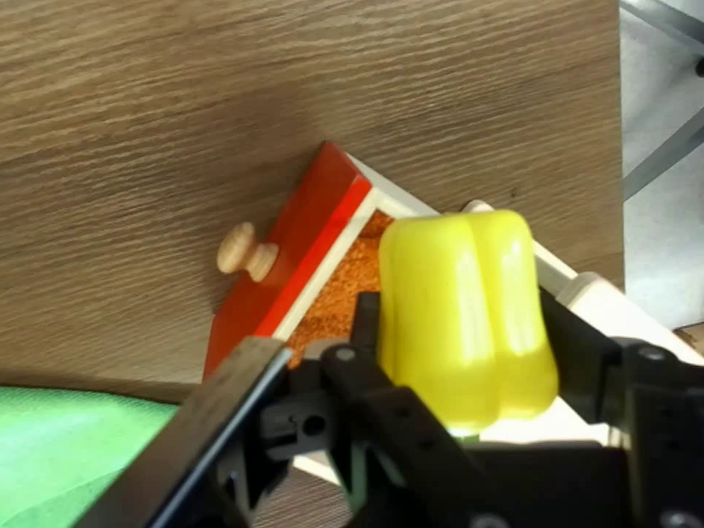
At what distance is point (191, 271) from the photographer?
0.29m

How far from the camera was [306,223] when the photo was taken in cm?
21.3

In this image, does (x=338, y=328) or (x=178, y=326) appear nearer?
(x=338, y=328)

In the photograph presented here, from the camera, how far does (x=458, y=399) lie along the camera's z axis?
13.8 cm

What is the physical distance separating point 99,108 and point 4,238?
8.0cm

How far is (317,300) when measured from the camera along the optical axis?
22.5cm

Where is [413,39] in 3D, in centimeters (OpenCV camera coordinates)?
(3.0, -10.9, 26.0)

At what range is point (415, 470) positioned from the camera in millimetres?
81

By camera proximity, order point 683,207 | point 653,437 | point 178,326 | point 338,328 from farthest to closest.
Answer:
point 683,207
point 178,326
point 338,328
point 653,437

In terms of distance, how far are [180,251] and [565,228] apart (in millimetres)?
219

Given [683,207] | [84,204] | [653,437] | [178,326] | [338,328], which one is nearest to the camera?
[653,437]

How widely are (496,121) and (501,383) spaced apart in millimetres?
182

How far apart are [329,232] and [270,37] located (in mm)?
116

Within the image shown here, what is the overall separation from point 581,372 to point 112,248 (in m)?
0.23

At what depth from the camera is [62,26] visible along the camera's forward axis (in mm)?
233

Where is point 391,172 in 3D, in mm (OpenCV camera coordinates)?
(21, -48, 284)

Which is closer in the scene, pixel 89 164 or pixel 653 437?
pixel 653 437

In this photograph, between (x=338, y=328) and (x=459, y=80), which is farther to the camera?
(x=459, y=80)

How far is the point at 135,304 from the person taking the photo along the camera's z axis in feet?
0.95

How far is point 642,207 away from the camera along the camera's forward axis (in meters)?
1.16

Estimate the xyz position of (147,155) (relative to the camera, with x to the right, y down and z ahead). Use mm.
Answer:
(-97, -52, 260)

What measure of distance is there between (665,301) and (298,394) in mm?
1406

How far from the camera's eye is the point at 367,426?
3.77 inches
